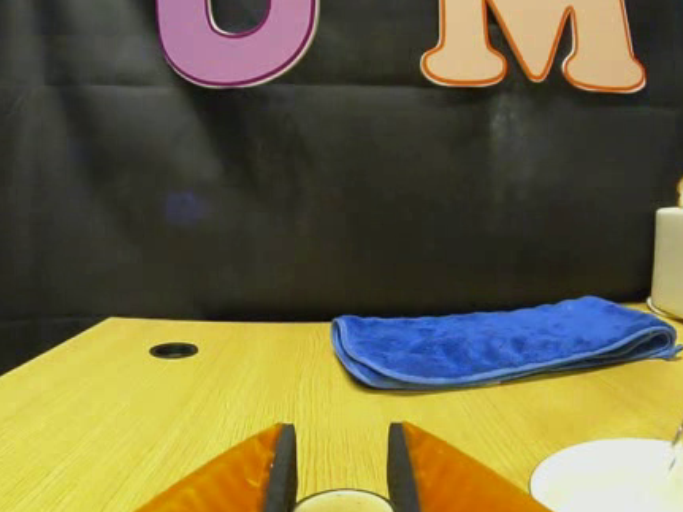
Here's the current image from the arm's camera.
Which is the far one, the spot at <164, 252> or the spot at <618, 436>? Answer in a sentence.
That's the spot at <164, 252>.

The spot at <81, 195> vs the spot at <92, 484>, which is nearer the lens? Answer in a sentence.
The spot at <92, 484> is closest.

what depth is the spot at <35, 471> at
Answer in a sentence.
The camera is 258 mm from the spot at <35, 471>.

